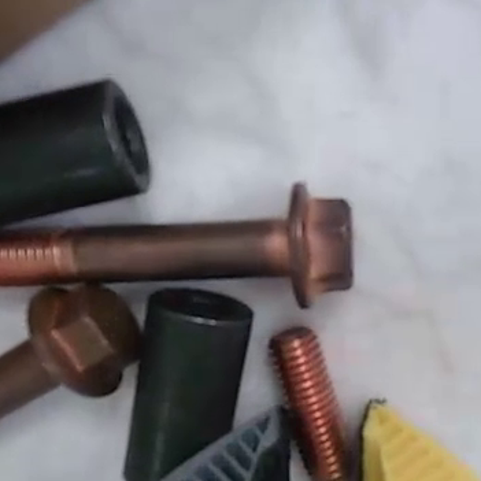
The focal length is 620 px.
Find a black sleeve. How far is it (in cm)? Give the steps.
Pixel: (182, 385)
Edges: (178, 466), (203, 291)
Size in the image = sqrt((203 - 178)**2 + (466 - 291)**2) = 177 px
Actual size ~ 3.0 cm
Distance from the camera = focal length * actual size / size in the image = 620 * 3.0 / 177 = 10.5 cm
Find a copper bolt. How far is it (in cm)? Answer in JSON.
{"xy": [306, 376], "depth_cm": 11.3}
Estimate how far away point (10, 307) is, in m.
0.117
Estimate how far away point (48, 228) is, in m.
0.108
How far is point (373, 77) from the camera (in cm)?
10.8
